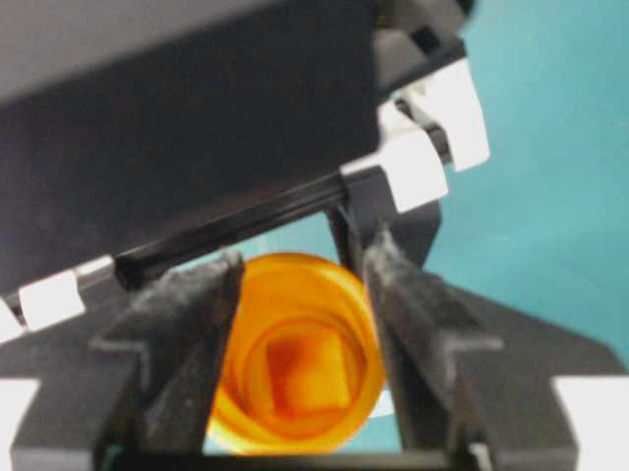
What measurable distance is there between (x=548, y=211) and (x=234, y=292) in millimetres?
244

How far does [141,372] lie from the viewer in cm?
8.9

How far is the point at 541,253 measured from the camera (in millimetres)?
336

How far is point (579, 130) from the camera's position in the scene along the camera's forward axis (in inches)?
13.99

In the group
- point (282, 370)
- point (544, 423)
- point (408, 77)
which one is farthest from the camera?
point (282, 370)

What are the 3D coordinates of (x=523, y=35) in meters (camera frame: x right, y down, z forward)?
(0.128, -0.124, 0.383)

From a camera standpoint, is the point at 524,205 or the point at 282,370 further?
the point at 524,205

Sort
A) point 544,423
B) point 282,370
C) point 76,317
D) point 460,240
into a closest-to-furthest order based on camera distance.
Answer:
point 544,423
point 76,317
point 282,370
point 460,240

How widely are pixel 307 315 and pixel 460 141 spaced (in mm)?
74

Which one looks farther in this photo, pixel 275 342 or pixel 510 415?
pixel 275 342

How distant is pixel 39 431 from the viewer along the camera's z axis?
7.8 cm

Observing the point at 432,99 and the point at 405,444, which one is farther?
the point at 432,99

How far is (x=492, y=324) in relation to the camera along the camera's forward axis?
0.098 meters

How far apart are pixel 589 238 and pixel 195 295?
0.274 metres

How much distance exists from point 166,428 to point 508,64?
0.330 metres

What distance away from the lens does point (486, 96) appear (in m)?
0.373

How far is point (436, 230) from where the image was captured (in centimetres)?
17.4

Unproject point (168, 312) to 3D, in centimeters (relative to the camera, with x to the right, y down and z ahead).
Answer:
(-2.4, 1.2, 10.7)

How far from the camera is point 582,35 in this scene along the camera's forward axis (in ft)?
1.232

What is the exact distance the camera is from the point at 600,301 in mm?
323

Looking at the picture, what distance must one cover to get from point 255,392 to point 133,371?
11.5cm

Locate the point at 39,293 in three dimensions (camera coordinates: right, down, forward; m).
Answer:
(-0.068, 0.013, 0.161)

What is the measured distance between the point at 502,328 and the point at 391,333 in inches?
1.47
